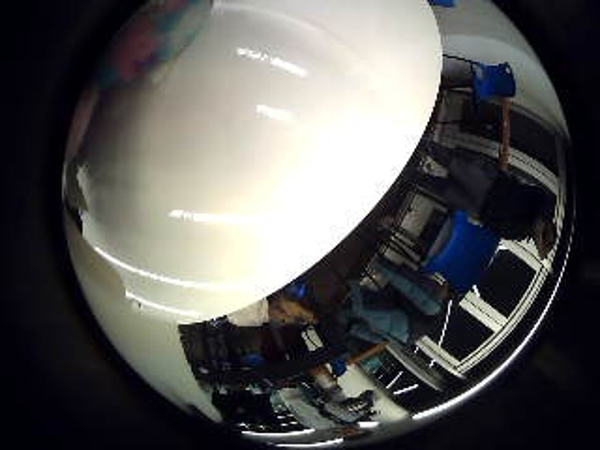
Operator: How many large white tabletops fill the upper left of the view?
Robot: Just one
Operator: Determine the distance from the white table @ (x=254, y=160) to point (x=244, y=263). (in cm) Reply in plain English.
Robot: 7.2cm or so.
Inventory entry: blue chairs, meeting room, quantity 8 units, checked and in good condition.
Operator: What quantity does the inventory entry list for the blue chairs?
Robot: 8 units
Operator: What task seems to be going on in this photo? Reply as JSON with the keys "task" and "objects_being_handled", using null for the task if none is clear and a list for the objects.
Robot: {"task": null, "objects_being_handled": []}
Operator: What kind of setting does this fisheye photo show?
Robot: It shows an indoor room with blue chairs near a large, glossy white tabletop.
